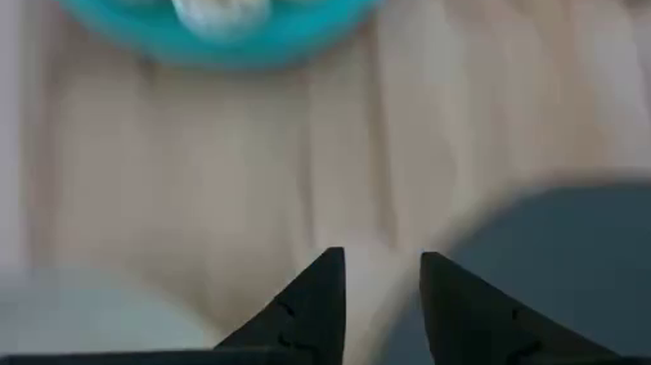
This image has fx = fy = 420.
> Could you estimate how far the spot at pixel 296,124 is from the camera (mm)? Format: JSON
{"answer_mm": 230}
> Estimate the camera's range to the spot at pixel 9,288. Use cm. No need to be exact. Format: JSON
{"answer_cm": 19}
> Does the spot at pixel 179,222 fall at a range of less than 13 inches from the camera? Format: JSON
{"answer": true}
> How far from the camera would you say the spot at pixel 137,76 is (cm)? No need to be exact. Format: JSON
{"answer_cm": 23}
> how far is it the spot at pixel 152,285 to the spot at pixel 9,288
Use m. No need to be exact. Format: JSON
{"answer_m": 0.06}
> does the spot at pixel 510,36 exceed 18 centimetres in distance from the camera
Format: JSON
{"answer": true}
